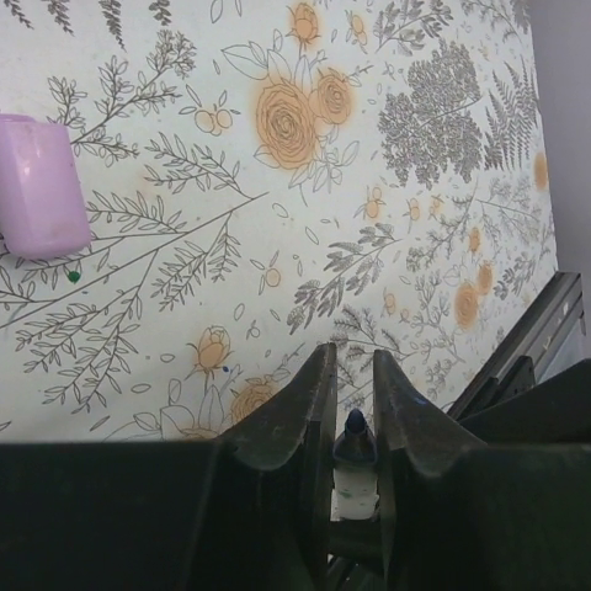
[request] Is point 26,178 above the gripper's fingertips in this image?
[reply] Yes.
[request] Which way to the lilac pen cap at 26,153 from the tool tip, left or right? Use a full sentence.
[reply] To grasp the lilac pen cap at 26,153, the jaws have to slide left.
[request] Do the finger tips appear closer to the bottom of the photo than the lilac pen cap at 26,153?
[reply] Yes.
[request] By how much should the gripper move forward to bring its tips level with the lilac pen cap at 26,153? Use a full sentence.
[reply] Depth-wise, along the approach, the lilac pen cap at 26,153 lies in front of the fingers by 1.6 in.
